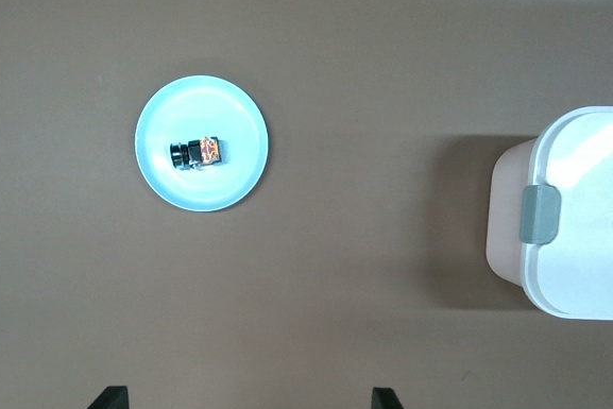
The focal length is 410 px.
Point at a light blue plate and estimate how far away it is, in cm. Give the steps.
Position in the image: (196, 106)
Opposite edges: (201, 75), (201, 210)
Span in the image = 210 − 75 = 135 px
True span ≈ 18.5 cm
Depth = focal length × true span ÷ span in the image = 410 × 18.5 ÷ 135 = 56.2 cm
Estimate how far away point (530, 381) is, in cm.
64.0
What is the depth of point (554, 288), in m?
0.461
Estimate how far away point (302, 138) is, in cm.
59.1
